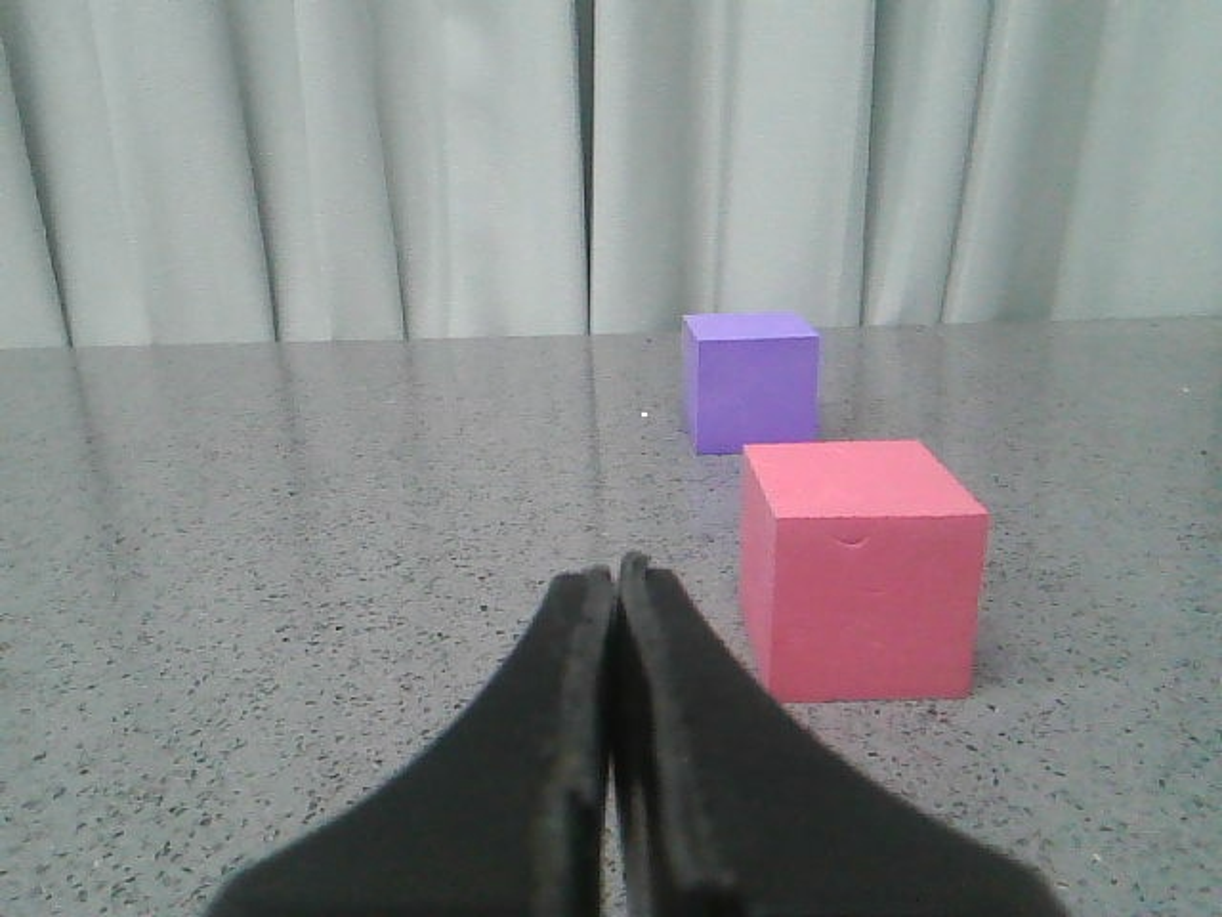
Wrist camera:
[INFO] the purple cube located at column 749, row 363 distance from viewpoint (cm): 45.6
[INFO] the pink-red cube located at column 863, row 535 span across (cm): 7.4
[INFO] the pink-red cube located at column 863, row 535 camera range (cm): 25.7
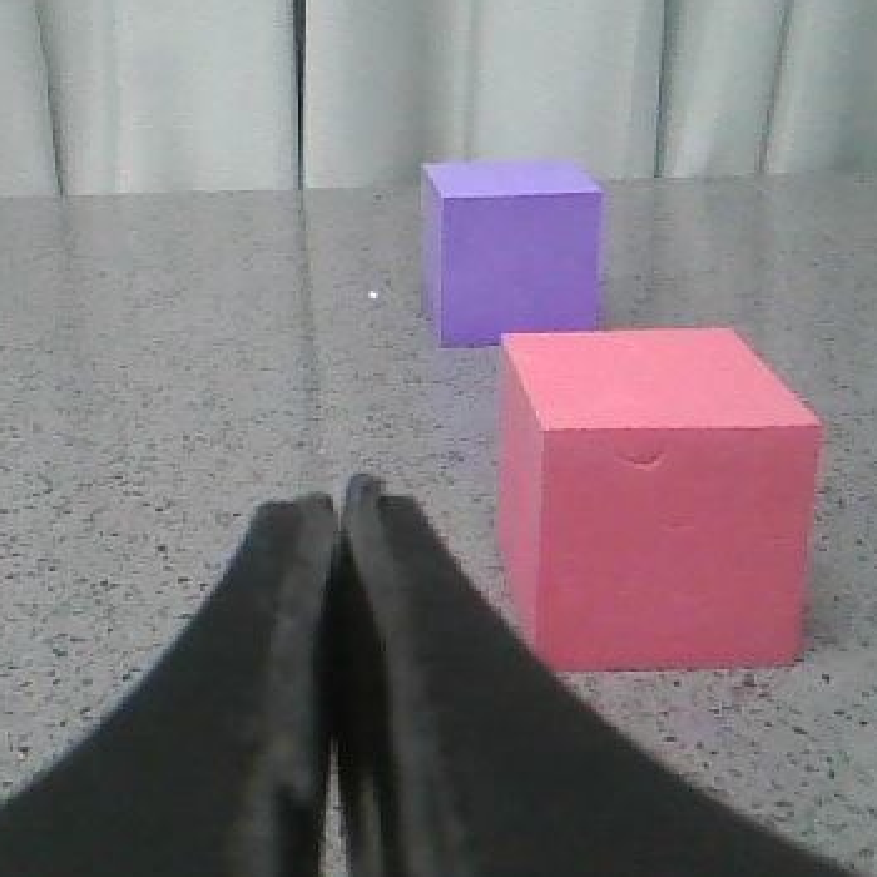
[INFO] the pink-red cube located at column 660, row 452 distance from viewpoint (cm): 25.7
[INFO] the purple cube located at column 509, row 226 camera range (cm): 45.7
